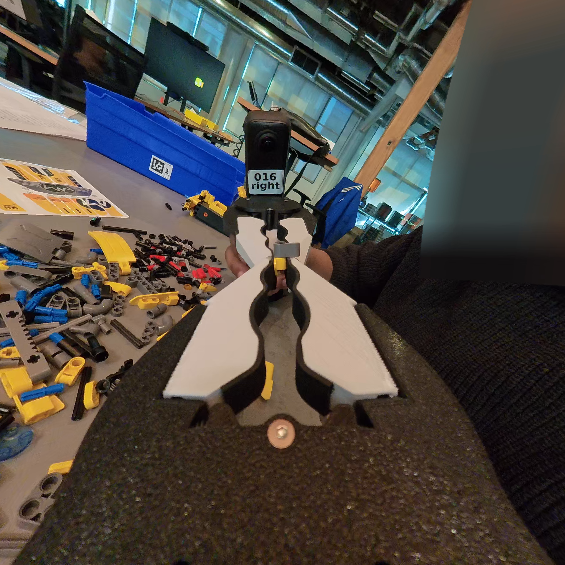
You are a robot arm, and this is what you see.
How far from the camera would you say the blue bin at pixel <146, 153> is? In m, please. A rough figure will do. The depth is 0.45 meters.
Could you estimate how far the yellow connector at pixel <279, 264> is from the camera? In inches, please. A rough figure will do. Looks like 5 inches.
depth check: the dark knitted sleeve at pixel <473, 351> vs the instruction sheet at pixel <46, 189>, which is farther My answer is the instruction sheet.
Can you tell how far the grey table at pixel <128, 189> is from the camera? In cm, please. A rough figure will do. Around 39 centimeters.
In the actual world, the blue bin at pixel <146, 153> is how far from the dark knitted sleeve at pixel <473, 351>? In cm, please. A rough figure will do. Roughly 58 centimeters in a straight line.
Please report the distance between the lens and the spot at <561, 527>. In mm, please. Close to 124 millimeters.
